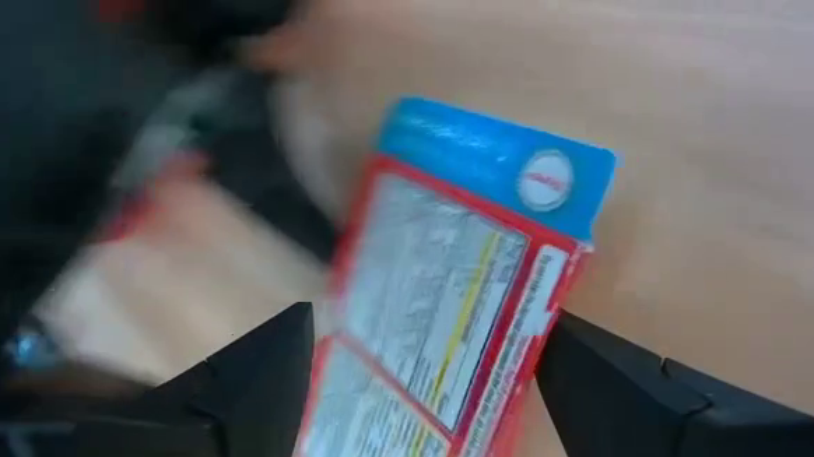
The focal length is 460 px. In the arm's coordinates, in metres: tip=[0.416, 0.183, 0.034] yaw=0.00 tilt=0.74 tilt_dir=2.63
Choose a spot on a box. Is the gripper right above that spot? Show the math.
Box: at (453, 308)
Where the gripper would land: (442, 327)
Offset right in the picture ≈ 0.003 m
Offset up in the picture ≈ 0.005 m
Picture right, in the arm's axes = (cos(yaw), sin(yaw)) = (cos(0.00), sin(0.00)) = (1.000, 0.000)
Picture up, in the arm's axes = (-sin(yaw), cos(yaw)) = (0.000, 1.000)
Move = offset right × picture right + offset up × picture up = 0.003 × (1.000, 0.000) + 0.005 × (0.000, 1.000) = (0.003, 0.005) m
Goal = tip + move = (0.416, 0.183) + (0.003, 0.005) = (0.419, 0.188) m
Length of the move = √(0.003² + 0.005²) = 0.006 m
Lined up (within 0.02 m)? 0.006 < 0.02, so yes
